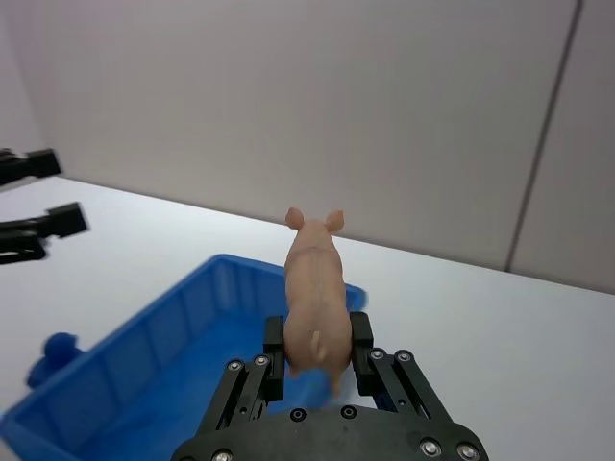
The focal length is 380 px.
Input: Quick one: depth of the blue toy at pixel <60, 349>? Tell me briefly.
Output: Close to 35.3 cm.
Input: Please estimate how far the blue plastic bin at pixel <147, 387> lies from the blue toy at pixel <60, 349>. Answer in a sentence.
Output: It's about 9.1 cm.
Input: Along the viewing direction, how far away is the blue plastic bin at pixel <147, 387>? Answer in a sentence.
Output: It's roughly 34.9 cm from the lens.
